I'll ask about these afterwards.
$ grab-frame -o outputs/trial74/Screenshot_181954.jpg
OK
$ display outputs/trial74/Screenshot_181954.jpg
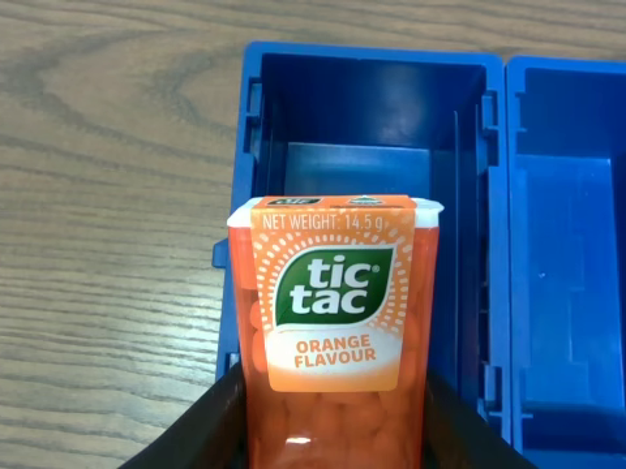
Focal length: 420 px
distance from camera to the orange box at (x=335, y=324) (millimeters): 68
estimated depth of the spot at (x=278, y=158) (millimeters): 206
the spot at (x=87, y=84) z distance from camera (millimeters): 254
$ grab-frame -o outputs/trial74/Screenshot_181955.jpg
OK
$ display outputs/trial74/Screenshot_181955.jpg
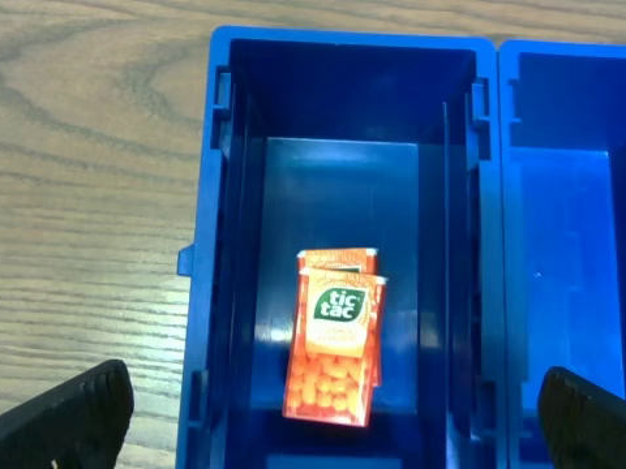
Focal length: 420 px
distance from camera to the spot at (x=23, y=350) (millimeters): 212
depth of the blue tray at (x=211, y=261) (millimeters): 132
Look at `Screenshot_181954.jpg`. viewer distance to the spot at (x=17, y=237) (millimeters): 238
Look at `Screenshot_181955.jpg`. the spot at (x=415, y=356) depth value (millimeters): 203
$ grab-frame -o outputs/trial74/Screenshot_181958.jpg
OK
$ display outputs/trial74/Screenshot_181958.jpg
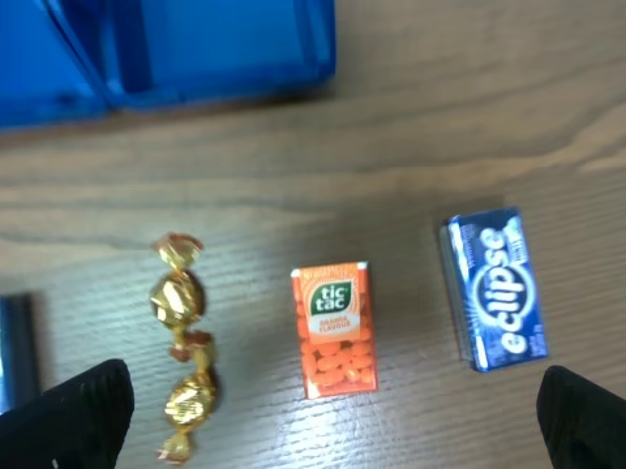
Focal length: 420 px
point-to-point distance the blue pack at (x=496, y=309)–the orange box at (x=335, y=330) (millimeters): 81
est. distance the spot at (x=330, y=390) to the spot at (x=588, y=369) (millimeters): 151
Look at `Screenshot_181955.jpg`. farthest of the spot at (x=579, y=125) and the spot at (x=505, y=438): spot at (x=579, y=125)
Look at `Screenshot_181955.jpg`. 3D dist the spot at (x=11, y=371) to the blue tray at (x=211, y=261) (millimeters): 153
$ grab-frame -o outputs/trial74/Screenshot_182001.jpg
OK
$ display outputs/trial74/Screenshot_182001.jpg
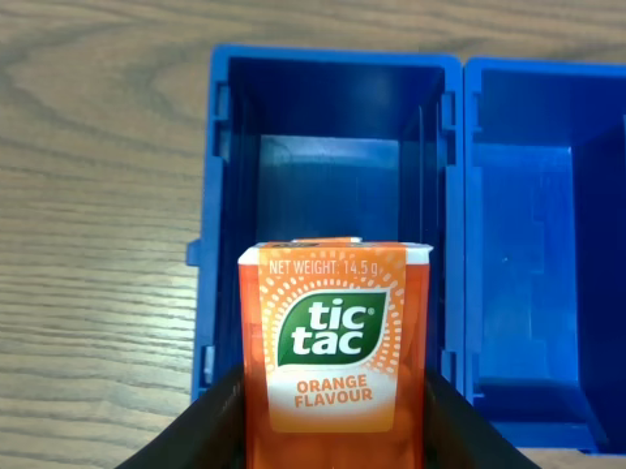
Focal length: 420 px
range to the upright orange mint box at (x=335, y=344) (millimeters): 74
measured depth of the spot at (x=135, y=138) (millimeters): 249
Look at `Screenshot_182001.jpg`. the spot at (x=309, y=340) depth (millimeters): 74
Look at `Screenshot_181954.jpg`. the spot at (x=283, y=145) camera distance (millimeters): 218
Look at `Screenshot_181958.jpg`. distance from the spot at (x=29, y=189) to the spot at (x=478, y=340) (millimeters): 239
